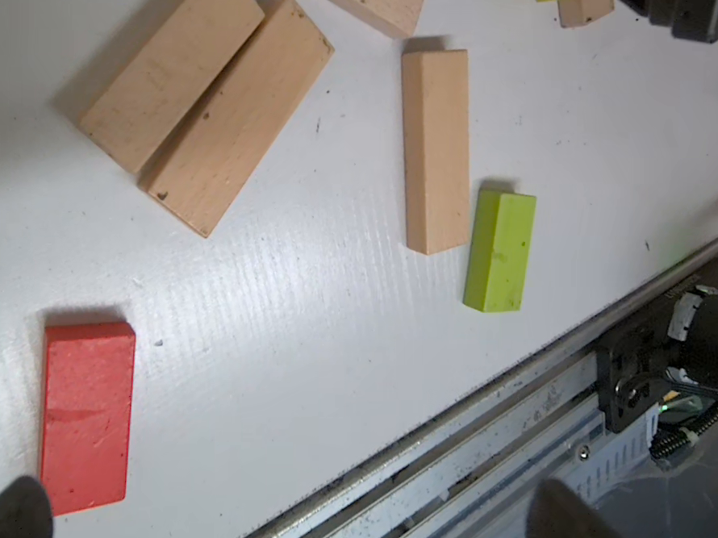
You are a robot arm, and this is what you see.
Question: How far does the camera sit from the lime green block at pixel (505, 211)?
Answer: It's about 27.8 cm away.

Question: Quick check: width of the red plank at pixel (91, 352)?
Answer: 2.9 cm or so.

Question: Length of the red plank at pixel (91, 352) (longest side)?
Answer: About 6.2 cm.

Question: I want to know how far the red plank at pixel (91, 352) is from the camera.
Answer: Estimated at 18.5 cm.

